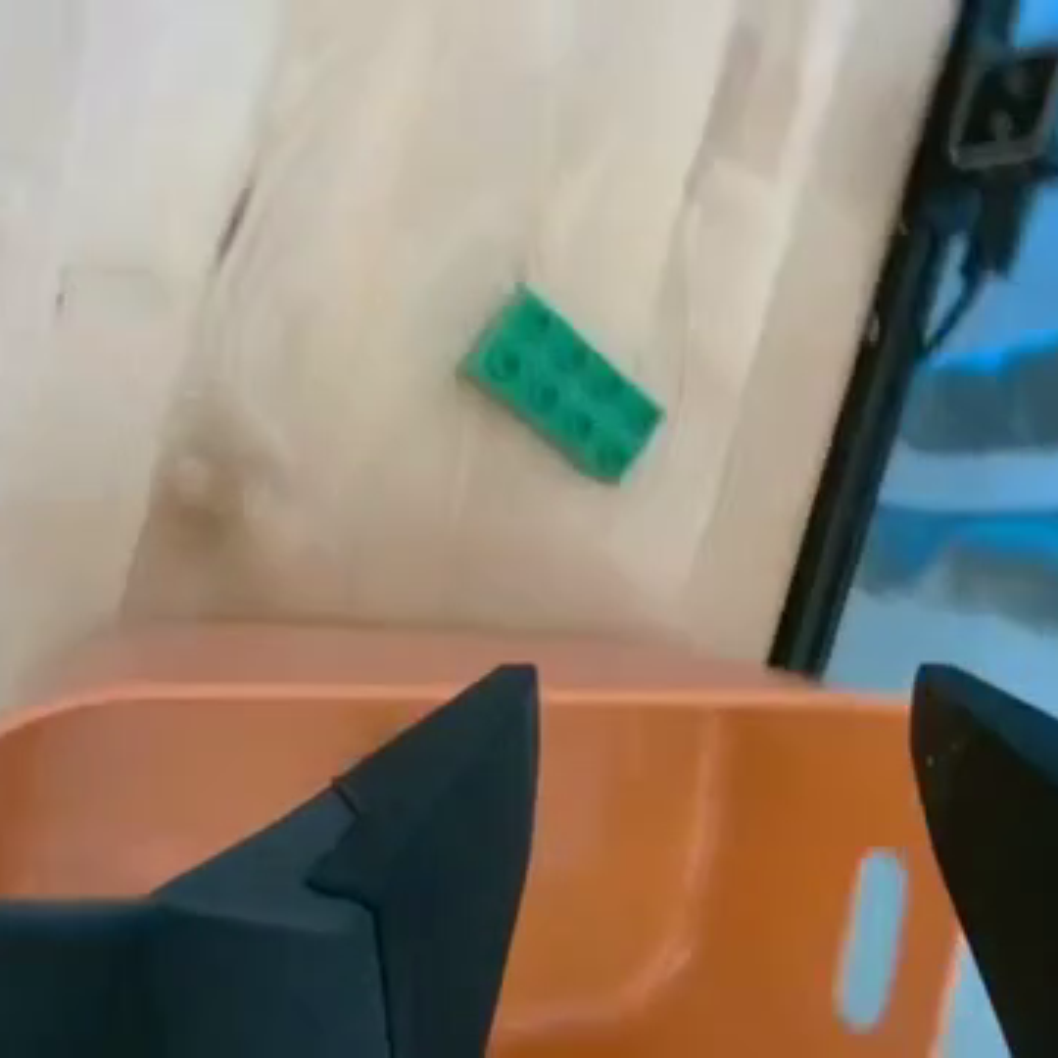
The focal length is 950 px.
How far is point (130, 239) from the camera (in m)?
0.288
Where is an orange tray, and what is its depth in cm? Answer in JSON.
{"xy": [727, 777], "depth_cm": 39.1}
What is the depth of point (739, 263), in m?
0.408
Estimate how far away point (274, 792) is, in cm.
32.9
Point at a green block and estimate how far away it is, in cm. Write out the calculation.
Location: (539, 368)
Opposite edges: (492, 328), (640, 448)
Size in pixels = √((640 - 492)² + (448 - 328)²) = 191 px
Actual size ≈ 7.3 cm
Distance = focal length × actual size / size in pixels = 950 × 7.3 / 191 = 36.3 cm
